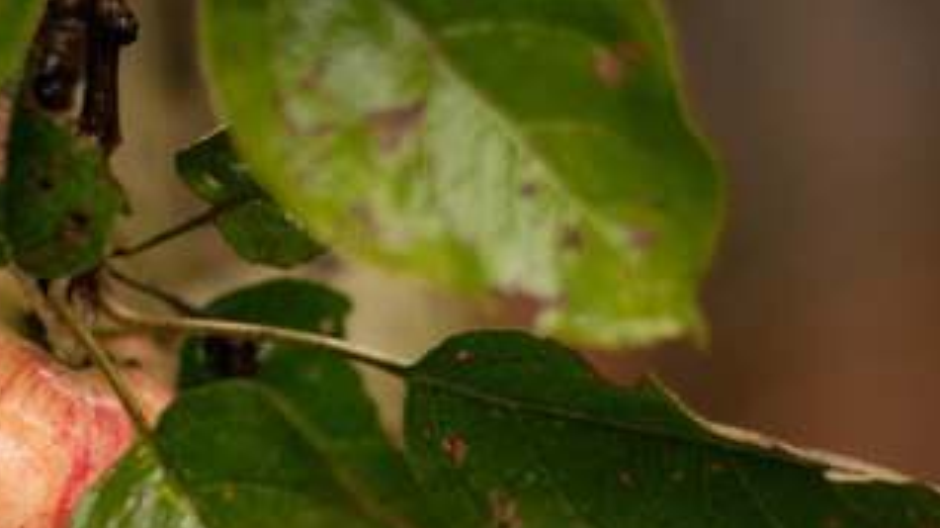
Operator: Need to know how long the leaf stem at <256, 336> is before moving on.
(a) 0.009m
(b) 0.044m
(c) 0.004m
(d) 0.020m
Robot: b
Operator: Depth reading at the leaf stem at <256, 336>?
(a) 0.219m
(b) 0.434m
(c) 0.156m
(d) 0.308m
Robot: b
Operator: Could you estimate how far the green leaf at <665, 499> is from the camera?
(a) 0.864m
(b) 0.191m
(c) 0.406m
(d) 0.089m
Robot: c
